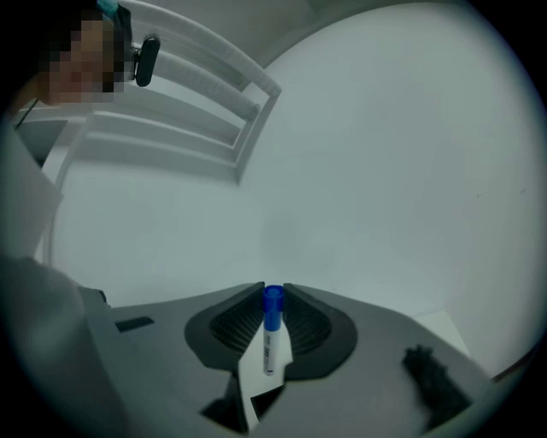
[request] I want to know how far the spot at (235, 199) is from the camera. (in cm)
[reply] 79.9 cm.
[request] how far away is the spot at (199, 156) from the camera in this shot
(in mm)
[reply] 693 mm.
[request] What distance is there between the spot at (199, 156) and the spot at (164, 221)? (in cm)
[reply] 46.4 cm.
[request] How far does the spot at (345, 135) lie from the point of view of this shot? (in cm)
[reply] 41.0 cm.
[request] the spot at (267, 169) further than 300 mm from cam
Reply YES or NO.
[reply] YES.
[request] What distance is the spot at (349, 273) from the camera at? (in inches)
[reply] 15.6 in.
